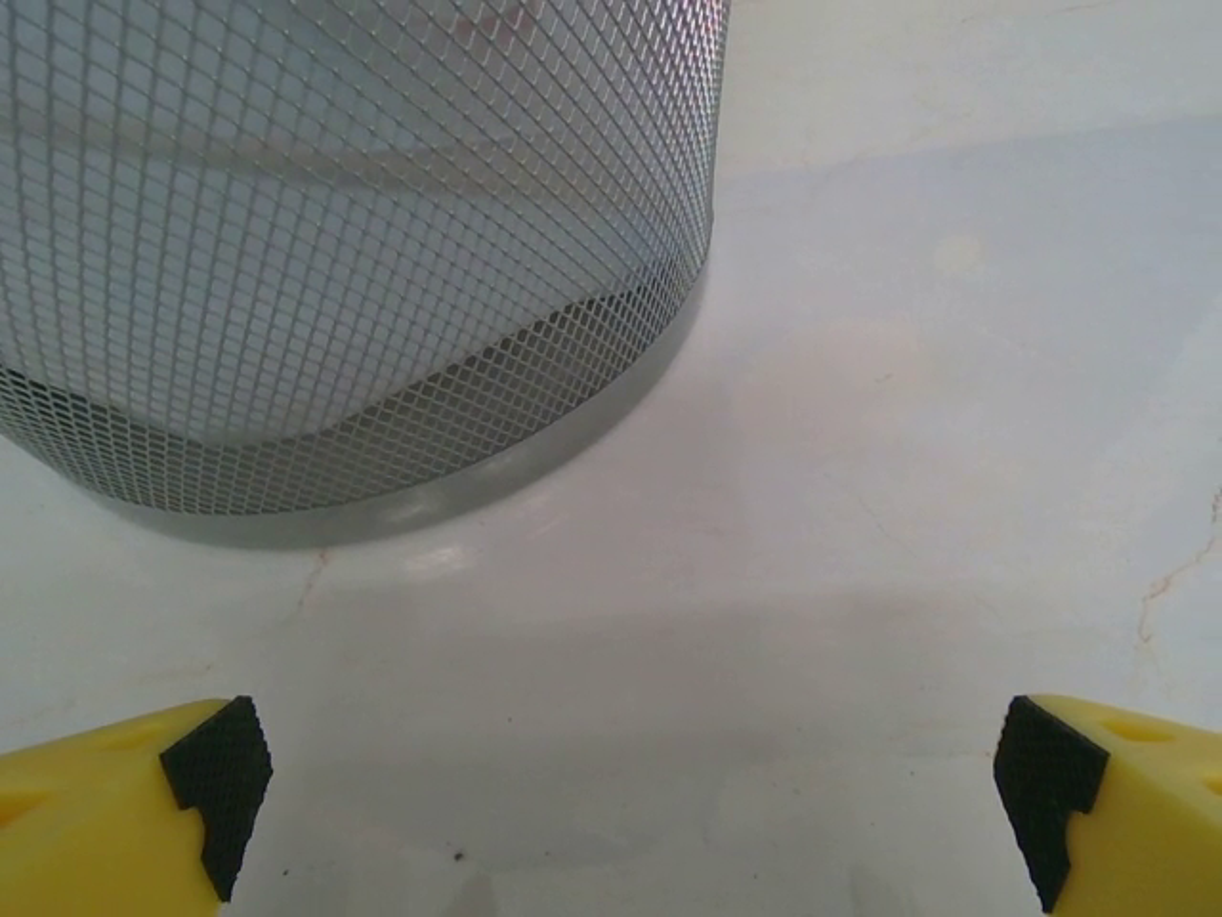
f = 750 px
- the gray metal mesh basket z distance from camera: 119 mm
